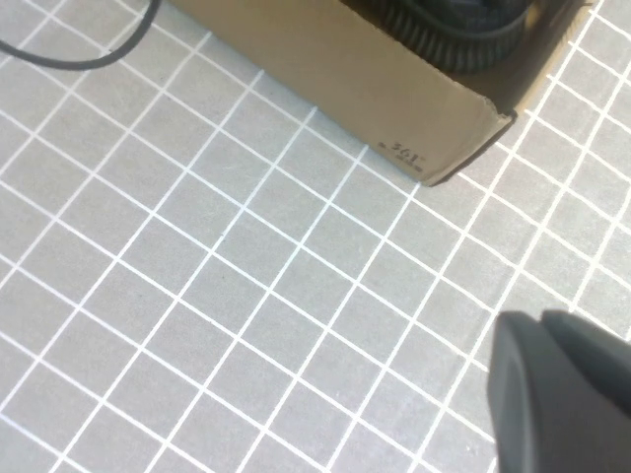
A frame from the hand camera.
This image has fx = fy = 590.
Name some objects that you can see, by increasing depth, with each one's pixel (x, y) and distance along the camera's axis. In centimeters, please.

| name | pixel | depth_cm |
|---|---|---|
| brown cardboard box | [428, 122] | 36.3 |
| black round ridged object | [452, 40] | 45.5 |

